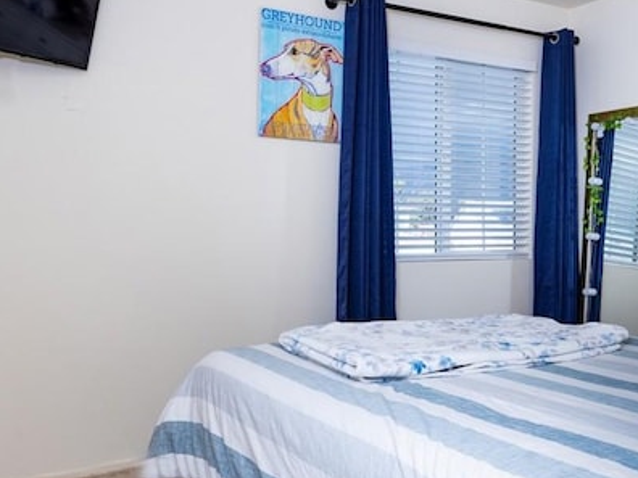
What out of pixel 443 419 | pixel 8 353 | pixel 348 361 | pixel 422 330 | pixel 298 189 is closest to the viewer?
pixel 443 419

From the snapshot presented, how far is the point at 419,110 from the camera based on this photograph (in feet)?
12.3

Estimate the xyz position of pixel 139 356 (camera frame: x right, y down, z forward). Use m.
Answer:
(-0.78, 0.51, 3.13)

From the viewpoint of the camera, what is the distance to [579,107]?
4.06 metres

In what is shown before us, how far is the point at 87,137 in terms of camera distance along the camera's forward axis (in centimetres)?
301

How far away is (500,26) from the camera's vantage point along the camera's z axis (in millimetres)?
3853

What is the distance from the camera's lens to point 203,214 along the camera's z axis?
3.23m

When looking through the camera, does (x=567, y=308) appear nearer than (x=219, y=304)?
No

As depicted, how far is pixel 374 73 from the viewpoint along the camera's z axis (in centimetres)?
343

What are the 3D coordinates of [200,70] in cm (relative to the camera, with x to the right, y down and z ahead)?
(-53, -77, 320)

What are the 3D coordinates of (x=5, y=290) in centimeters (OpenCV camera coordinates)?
(-124, 20, 289)

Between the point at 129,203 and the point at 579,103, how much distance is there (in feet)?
8.73

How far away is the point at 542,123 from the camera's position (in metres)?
4.00

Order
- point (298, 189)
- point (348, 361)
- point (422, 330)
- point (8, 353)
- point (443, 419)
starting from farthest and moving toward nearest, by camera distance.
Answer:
1. point (298, 189)
2. point (8, 353)
3. point (422, 330)
4. point (348, 361)
5. point (443, 419)

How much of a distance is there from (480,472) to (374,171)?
7.71 feet

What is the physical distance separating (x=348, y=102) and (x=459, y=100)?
0.80m

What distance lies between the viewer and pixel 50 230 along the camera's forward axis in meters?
2.95

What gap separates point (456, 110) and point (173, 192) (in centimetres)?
167

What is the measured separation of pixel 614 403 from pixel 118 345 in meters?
2.16

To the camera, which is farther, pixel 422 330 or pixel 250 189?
pixel 250 189

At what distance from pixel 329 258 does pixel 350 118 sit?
2.32 ft

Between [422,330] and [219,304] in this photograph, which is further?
[219,304]

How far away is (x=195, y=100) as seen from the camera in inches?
126
